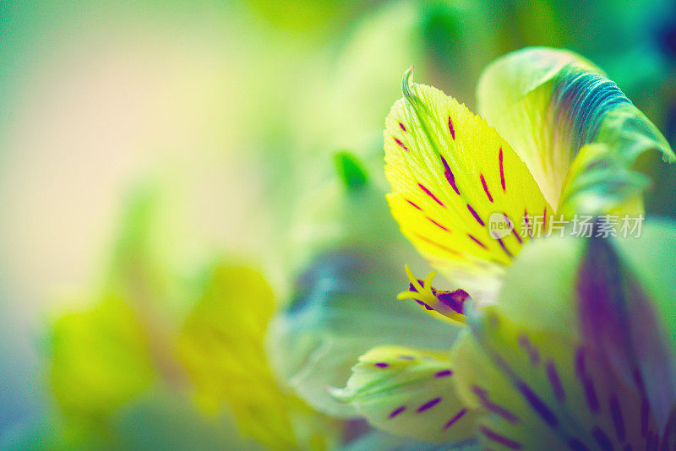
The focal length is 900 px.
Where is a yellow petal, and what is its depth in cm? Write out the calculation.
Pixel: (457, 184)
Edge pixels: (405, 76), (506, 263)
Span in pixels = √((506 − 405)² + (263 − 76)²) = 213 px
Real span ≈ 3.6 cm
Depth = focal length × real span / span in pixels = 900 × 3.6 / 213 = 15.2 cm
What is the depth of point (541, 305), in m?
0.137
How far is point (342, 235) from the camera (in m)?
0.198
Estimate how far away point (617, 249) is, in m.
0.140
